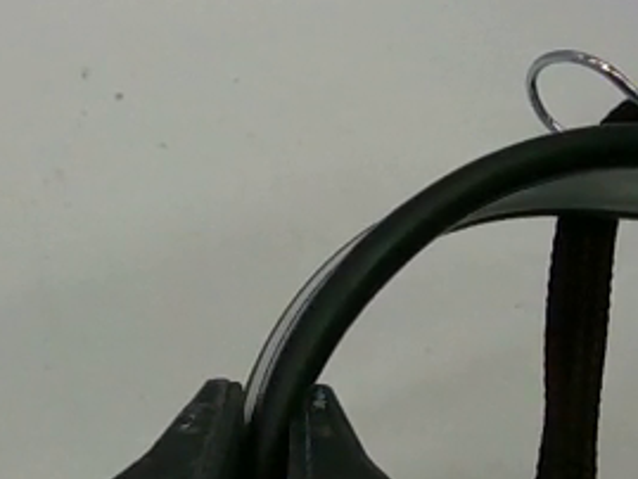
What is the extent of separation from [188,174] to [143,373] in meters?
0.13

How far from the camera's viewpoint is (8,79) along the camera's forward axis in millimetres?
530

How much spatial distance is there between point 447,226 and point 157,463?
0.185 ft

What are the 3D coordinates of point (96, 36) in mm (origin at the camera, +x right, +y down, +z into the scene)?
(-136, -123, 570)

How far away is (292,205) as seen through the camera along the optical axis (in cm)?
49.8

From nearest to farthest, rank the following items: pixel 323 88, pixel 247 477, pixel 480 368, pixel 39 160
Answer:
pixel 247 477 < pixel 480 368 < pixel 39 160 < pixel 323 88

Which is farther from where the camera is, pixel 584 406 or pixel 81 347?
pixel 81 347

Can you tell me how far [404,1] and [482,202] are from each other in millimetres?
536

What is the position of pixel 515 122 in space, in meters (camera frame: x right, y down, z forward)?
(0.121, -0.072, 0.580)

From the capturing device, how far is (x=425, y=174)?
0.53m

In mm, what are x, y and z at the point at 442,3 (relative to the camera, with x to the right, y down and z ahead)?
(86, -163, 658)

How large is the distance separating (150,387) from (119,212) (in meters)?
0.11

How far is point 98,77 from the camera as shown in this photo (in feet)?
1.79

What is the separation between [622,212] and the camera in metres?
0.16

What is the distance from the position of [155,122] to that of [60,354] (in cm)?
16.6

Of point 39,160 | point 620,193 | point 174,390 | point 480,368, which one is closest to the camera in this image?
point 620,193

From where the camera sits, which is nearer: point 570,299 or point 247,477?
point 247,477

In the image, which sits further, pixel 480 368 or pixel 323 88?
pixel 323 88

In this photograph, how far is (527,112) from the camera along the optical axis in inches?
23.15

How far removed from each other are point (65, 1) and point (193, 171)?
0.17 m

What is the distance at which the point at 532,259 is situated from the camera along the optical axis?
0.50 m

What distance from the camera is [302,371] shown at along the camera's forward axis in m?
0.13

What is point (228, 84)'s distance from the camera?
0.56m
